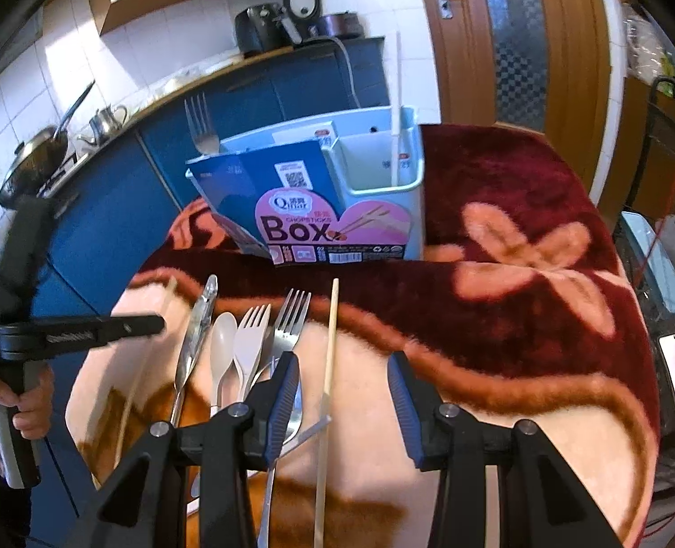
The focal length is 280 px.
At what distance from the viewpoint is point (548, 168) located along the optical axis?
9.96 inches

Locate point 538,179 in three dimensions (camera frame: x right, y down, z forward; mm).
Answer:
(234, -116, 244)

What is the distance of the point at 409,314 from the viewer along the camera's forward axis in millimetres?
177

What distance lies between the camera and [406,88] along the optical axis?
1194mm

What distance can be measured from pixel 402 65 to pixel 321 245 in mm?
1430

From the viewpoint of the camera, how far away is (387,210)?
178 millimetres

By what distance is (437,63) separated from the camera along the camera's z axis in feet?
3.159

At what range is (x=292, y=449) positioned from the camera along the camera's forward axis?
13.1 cm

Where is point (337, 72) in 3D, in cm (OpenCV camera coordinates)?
(-0.3, -85.7, 93.4)

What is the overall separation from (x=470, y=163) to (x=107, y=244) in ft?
2.579

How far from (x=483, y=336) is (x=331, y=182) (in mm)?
137

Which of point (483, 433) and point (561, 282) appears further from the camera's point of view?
point (561, 282)

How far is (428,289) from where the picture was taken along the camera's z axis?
0.187m

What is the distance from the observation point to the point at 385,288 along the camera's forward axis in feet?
0.648

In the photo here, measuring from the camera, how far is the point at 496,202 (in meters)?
0.233

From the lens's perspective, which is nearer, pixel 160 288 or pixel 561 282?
pixel 561 282

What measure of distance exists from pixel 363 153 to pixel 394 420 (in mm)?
193

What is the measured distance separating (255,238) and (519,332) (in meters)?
0.210

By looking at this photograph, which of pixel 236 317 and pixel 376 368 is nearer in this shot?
pixel 376 368

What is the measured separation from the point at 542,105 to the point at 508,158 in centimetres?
108.1

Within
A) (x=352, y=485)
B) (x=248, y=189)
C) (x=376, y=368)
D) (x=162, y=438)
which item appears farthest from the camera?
(x=248, y=189)

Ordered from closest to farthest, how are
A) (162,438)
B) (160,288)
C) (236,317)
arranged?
(162,438) → (236,317) → (160,288)

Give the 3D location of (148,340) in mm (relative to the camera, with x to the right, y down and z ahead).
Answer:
(-192, 64, 223)
